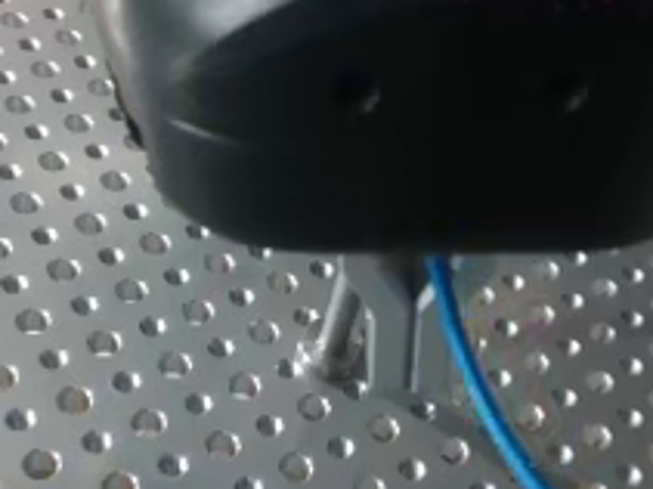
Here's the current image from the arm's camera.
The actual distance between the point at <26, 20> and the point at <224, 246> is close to 12 cm.
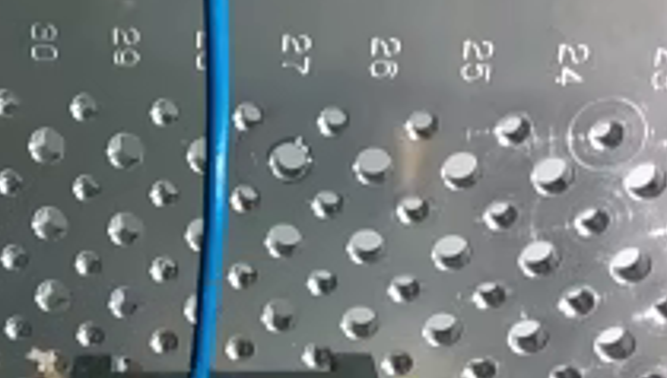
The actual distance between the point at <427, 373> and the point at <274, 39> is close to 9 cm.
